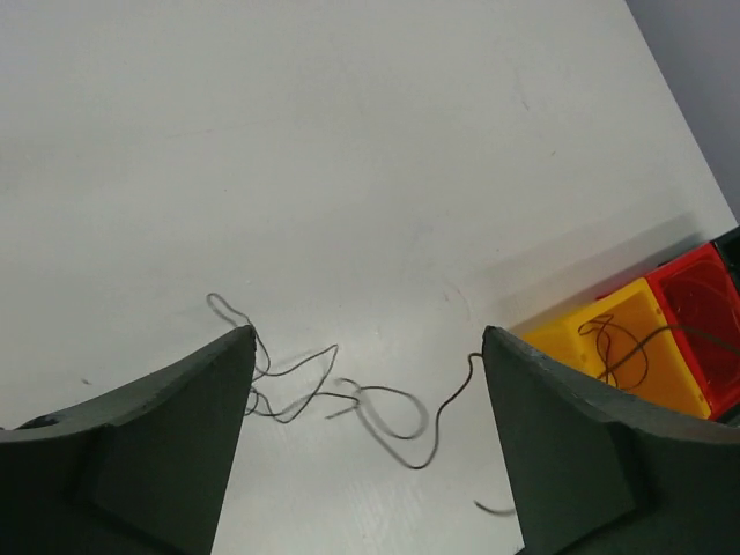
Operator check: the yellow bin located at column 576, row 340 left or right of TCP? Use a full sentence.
To grasp the yellow bin located at column 576, row 340, the jaws have to slide right.
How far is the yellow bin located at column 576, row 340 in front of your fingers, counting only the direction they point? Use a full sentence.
Moving straight along its axis, the tool tip reaches the level of the yellow bin located at column 576, row 340 after 4.9 inches.
